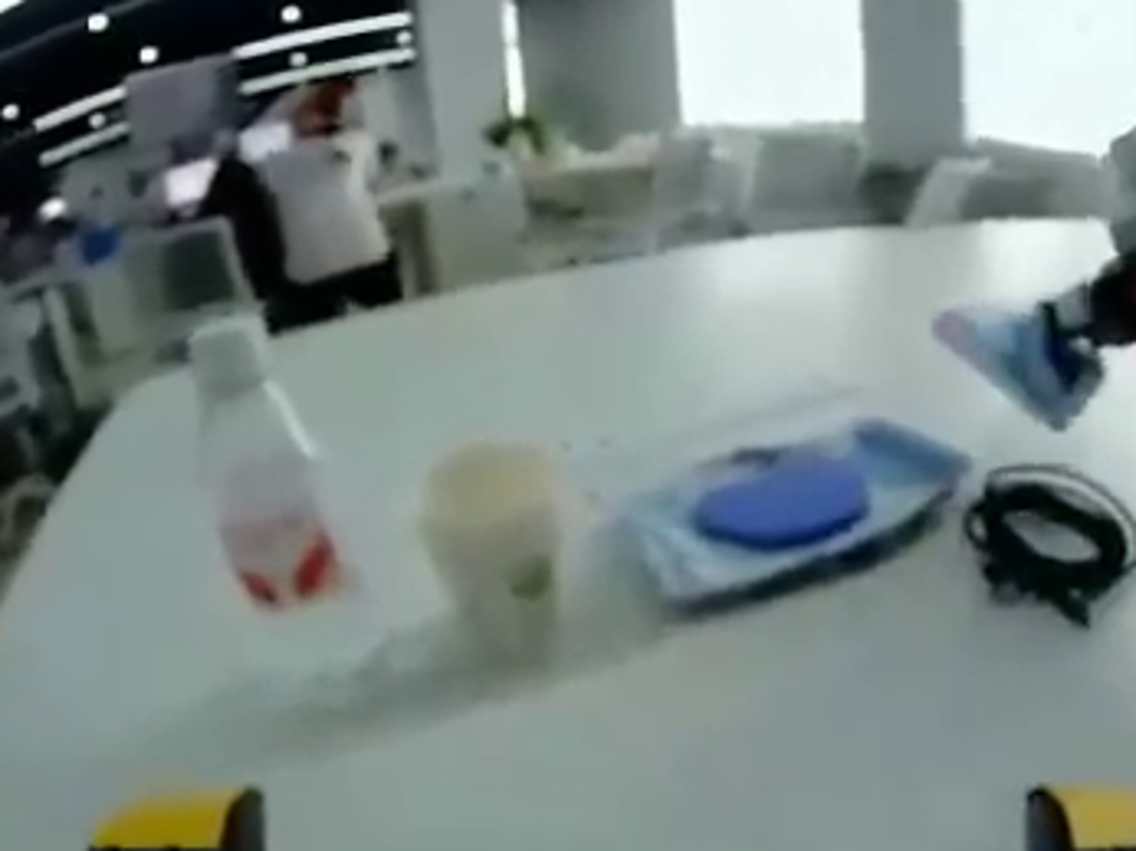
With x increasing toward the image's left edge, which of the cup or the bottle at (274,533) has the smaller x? The cup.
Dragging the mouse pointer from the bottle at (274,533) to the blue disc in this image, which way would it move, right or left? Right.
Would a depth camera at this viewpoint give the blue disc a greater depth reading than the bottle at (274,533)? Yes.
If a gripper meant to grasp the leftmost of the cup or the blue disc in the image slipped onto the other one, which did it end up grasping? The blue disc.
